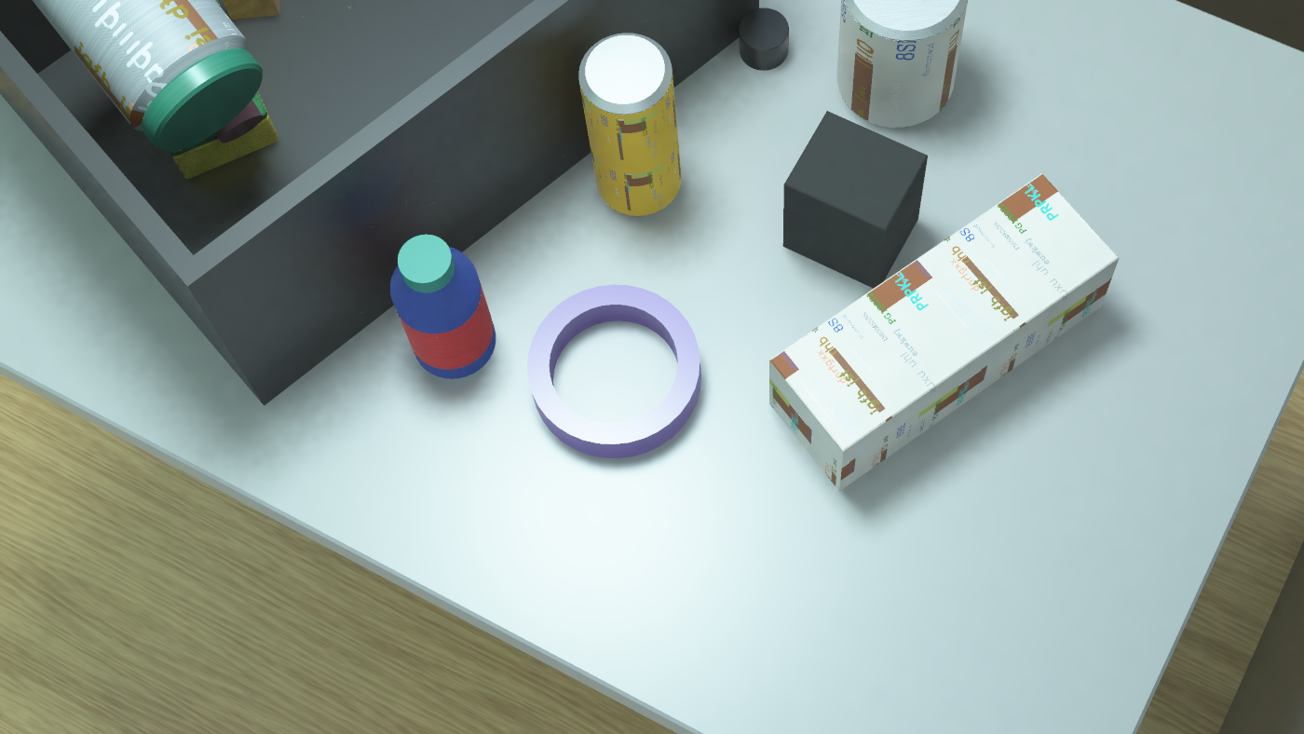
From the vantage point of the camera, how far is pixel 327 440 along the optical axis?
3.879 ft

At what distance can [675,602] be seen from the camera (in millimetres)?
1132

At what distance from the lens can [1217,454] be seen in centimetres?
114.8

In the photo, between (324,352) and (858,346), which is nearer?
(858,346)

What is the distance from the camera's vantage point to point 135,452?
6.072 ft

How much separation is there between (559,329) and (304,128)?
0.23 m

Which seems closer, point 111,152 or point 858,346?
point 858,346

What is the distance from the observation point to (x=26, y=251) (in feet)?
4.08

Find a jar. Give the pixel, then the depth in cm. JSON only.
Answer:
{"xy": [162, 62], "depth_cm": 109.7}

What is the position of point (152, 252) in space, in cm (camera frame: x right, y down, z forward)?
(-27.6, -6.3, 109.3)

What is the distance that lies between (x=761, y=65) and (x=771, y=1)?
5.3 cm

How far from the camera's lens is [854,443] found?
42.97 inches

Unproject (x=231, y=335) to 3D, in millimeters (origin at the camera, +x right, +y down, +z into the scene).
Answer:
(-235, -17, 1105)

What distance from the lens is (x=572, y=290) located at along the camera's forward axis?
47.71 inches

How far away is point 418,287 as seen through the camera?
1.10 metres

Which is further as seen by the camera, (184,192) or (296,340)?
(184,192)

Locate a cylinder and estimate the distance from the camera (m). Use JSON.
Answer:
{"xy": [764, 38], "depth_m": 1.245}

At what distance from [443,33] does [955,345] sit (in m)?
0.41

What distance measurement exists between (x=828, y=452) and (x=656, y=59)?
242 millimetres
